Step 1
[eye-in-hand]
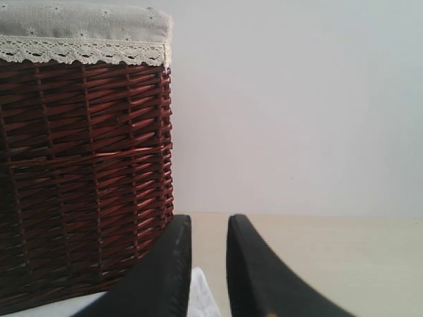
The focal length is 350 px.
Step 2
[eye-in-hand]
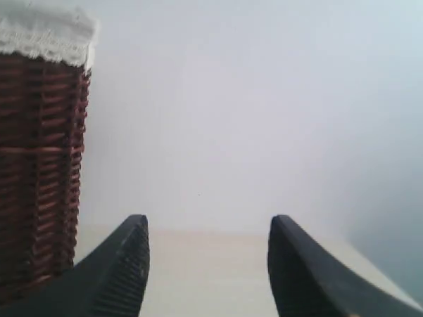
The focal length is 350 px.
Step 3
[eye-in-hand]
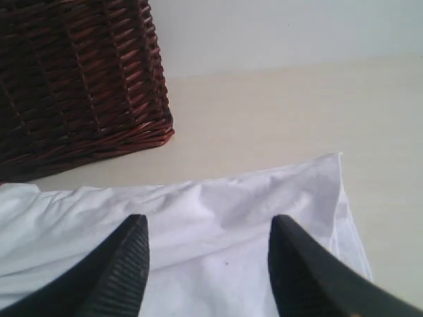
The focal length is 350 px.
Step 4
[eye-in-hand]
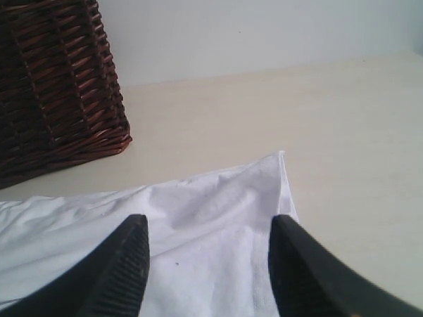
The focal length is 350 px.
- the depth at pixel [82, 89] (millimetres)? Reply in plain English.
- 423 mm, roughly.
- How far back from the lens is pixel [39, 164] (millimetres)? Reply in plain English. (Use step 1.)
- 329 mm, roughly.
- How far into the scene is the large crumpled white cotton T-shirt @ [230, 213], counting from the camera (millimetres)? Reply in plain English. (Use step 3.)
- It's 369 mm away.
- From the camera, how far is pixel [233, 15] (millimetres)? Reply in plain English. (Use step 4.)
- Close to 593 mm.
